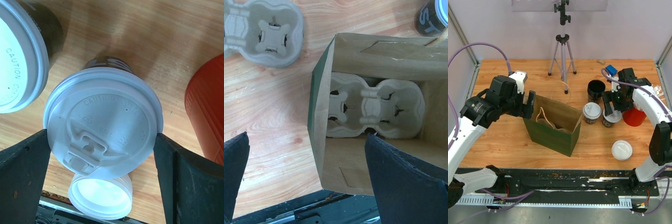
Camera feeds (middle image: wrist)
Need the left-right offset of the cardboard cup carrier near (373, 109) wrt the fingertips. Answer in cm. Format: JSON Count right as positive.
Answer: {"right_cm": 11.9}
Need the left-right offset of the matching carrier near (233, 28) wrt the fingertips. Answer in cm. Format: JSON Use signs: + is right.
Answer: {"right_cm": -11.8}
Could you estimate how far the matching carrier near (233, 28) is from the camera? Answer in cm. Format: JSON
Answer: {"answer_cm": 31.7}
